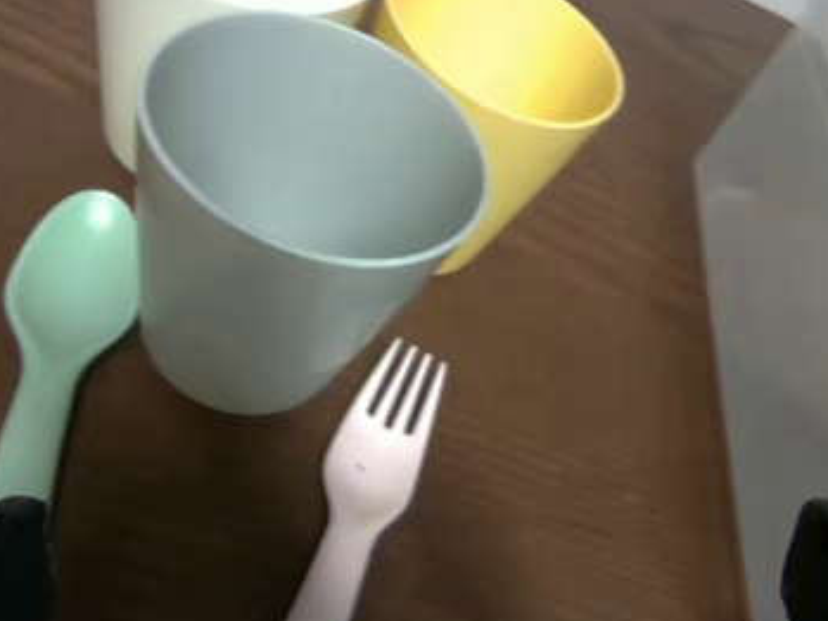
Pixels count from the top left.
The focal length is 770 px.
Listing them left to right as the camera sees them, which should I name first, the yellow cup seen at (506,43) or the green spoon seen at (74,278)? the green spoon
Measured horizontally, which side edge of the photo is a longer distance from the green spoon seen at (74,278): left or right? right
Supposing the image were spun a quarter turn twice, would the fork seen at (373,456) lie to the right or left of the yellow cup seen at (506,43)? right
